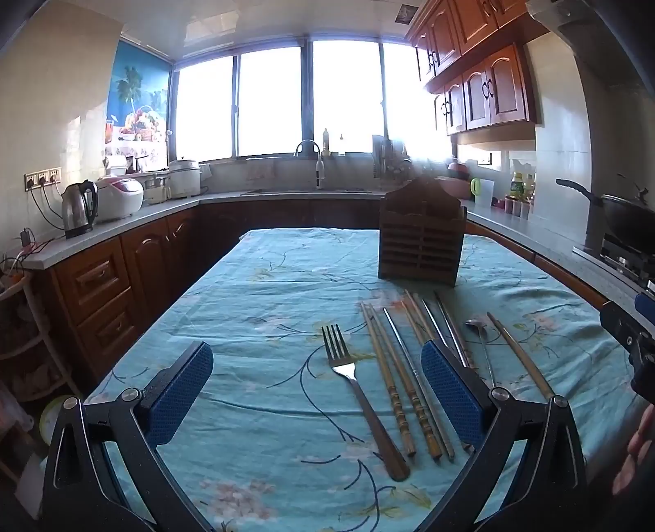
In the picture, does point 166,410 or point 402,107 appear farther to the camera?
point 402,107

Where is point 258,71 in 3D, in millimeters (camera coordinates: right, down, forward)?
(-511, -1784, 1726)

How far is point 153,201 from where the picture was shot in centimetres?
149.4

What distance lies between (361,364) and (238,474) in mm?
155

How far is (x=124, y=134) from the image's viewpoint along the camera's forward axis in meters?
1.294

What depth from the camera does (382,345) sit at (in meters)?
0.260

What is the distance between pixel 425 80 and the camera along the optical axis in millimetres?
1395

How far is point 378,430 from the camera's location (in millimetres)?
160

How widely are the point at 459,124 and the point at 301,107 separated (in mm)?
1289

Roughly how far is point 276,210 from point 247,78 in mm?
1464

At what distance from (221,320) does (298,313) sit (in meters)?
0.101

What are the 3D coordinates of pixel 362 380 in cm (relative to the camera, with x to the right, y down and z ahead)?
(4.3, 10.3, 21.4)

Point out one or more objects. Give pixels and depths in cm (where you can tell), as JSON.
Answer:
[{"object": "cabinets", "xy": [94, 282]}, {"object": "wooden holder", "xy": [422, 242], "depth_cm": 38.4}, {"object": "table", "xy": [262, 287], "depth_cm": 39.5}, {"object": "windows", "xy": [311, 98]}]

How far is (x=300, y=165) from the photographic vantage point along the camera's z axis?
1.832 meters

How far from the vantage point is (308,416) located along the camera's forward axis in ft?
0.581

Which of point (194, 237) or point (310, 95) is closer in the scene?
point (194, 237)

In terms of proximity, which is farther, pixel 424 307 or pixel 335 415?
pixel 424 307

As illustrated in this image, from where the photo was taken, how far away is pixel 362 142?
74.84 inches
